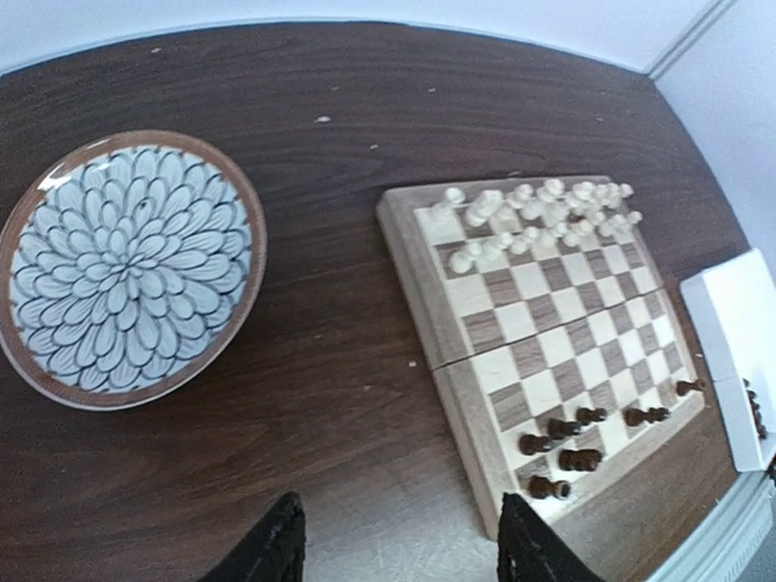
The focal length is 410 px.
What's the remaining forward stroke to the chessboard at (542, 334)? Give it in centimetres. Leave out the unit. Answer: 21.2
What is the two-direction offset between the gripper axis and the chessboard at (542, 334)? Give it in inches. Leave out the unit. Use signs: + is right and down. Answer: (+4.4, +2.5)
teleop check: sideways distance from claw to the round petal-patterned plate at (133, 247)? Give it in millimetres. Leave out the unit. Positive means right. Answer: -196
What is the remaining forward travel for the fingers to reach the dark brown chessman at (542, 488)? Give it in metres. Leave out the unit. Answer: 0.119
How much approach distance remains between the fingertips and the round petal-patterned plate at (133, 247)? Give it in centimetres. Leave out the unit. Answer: 18.2
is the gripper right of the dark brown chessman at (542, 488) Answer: Nope
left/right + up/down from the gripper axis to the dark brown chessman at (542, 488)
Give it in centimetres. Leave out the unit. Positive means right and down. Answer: (+9.9, +13.9)
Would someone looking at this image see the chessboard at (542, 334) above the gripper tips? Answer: Yep
